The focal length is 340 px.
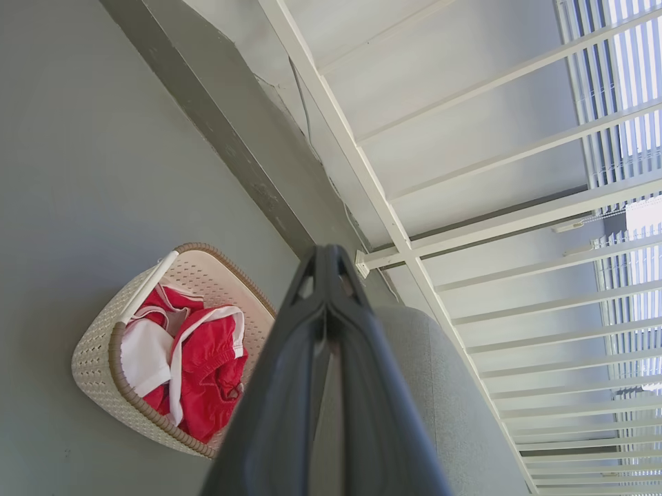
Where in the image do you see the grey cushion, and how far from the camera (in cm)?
[423, 359], 66.7 cm

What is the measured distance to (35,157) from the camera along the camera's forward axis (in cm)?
42.0

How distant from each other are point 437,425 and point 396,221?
562 mm

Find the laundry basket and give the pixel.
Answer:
[99, 365]

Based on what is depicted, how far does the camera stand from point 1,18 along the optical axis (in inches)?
16.31

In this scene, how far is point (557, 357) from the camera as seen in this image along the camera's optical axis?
4.308ft

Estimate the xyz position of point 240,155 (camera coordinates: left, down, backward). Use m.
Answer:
(0.209, -0.215, -0.757)

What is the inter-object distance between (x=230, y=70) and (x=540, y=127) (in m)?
0.849

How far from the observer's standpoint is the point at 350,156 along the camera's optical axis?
863mm

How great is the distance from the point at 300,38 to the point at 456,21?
42.9 cm

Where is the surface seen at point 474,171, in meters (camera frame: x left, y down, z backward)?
(-0.360, -0.194, -0.859)

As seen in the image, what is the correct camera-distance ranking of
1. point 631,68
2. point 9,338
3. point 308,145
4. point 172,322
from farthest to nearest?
point 308,145 → point 631,68 → point 172,322 → point 9,338

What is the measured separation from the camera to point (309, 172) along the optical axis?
1.012 metres

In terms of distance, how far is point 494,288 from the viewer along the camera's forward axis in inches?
46.61

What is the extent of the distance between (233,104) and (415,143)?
576mm

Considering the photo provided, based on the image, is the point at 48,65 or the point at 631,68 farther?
the point at 631,68

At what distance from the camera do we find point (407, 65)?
0.936m

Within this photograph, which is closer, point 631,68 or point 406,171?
point 631,68

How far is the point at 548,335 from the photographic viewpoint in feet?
4.127
